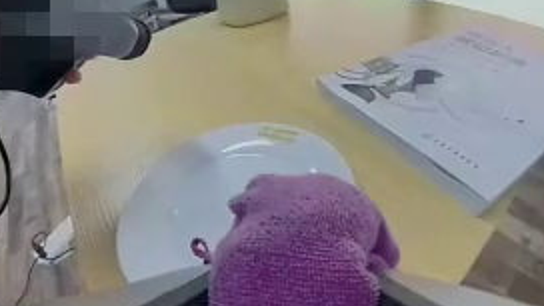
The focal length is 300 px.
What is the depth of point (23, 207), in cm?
117.7
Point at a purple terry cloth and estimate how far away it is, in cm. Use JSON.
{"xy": [299, 263], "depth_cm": 7.3}
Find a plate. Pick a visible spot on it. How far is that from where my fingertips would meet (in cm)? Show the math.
Where the fingertips would meet: at (279, 267), depth ≈ 10.7 cm
Plate: at (189, 187), depth ≈ 20.4 cm
Ahead = object depth - fingertip depth = 20.4 - 10.7 = 9.7 cm
Right of the fingertips ≈ -7.0 cm
Down from the fingertips ≈ -0.9 cm
Straight-line distance = √(ahead² + right² + down²) = √(9.7² + (-7.0)² + (-0.9)²) = 12.0 cm
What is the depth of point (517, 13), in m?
1.326
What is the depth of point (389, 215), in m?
0.175
